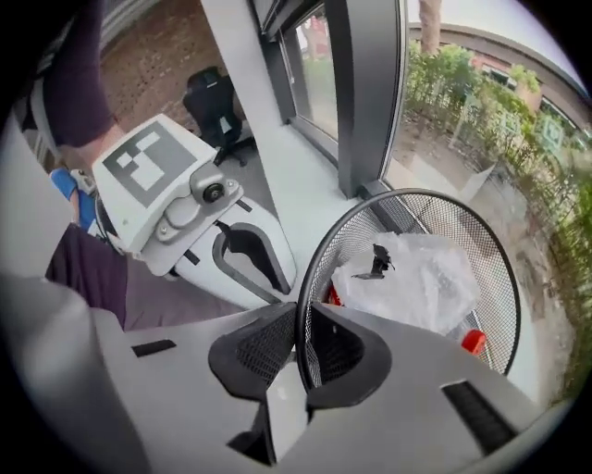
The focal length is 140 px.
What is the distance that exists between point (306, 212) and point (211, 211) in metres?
0.364

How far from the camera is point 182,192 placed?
7.9 cm

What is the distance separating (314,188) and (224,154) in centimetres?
135.3

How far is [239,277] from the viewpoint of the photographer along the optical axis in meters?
0.104

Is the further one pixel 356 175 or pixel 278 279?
pixel 356 175

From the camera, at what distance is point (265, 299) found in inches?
4.16

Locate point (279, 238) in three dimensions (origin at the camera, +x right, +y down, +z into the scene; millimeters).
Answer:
(-18, 2, 127)

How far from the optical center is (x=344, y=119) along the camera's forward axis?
267mm

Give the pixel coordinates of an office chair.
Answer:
[207, 101]

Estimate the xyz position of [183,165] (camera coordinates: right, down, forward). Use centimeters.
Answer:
(-8.3, -5.1, 7.7)

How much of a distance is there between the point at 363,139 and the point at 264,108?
0.812 metres

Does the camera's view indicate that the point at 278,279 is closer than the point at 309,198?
Yes

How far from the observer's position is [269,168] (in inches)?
23.50

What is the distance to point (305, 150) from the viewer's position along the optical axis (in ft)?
2.040

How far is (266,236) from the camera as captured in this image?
0.121m

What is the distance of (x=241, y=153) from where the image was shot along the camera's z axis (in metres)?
1.371

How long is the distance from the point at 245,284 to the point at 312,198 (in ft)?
1.353
